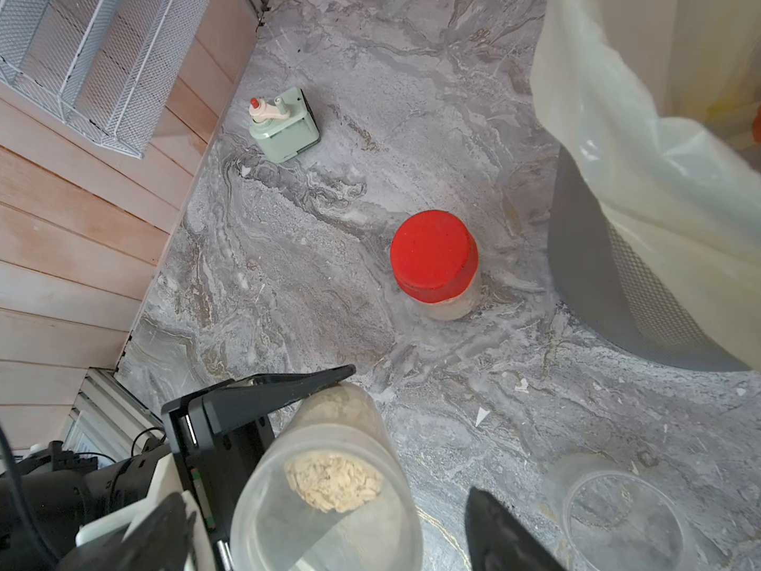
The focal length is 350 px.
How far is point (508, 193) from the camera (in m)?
0.398
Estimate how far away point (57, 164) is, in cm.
52.3
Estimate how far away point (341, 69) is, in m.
0.537
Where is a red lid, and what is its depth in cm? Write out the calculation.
Pixel: (433, 251)
Edge pixels: (393, 269), (474, 242)
Apparent size = sqrt((474 - 393)**2 + (269 - 242)**2) = 85 px
True size ~ 6.6 cm
Distance = focal length * true size / apparent size = 350 * 6.6 / 85 = 27.2 cm
